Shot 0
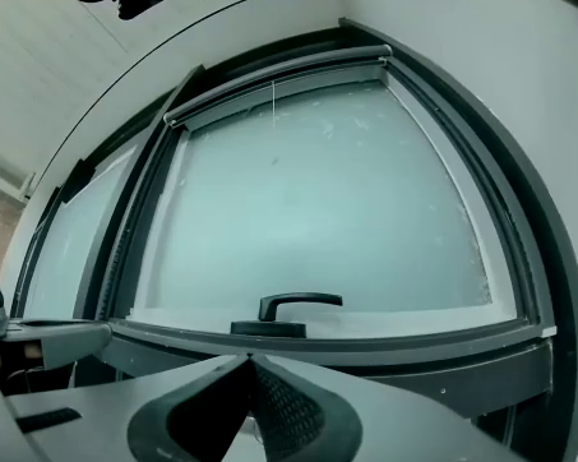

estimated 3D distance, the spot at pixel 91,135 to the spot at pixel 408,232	230.8 cm.
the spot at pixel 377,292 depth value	28.6 cm.
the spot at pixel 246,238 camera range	38.8 cm.
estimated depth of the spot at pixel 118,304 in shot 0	33.0 cm.
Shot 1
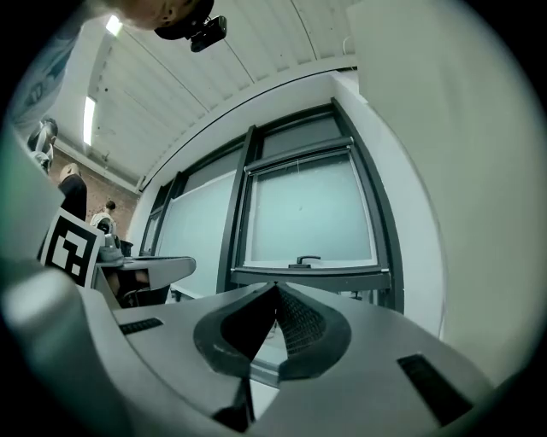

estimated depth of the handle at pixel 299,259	65.5 cm.
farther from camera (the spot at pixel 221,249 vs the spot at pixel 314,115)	The spot at pixel 314,115.
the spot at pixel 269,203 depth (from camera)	91.1 cm.
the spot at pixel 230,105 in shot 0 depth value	61.2 cm.
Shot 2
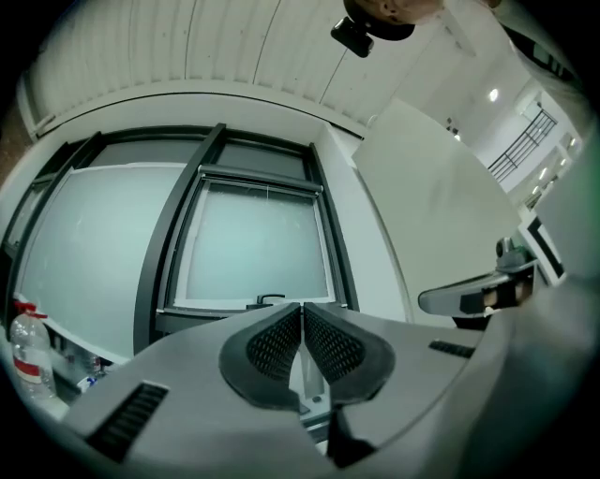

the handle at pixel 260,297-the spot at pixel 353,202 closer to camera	The handle at pixel 260,297.
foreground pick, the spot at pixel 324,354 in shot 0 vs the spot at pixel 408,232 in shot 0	The spot at pixel 324,354 in shot 0.
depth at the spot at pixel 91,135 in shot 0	113.9 cm.
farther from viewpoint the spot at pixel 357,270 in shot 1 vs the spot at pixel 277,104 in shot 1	The spot at pixel 277,104 in shot 1.
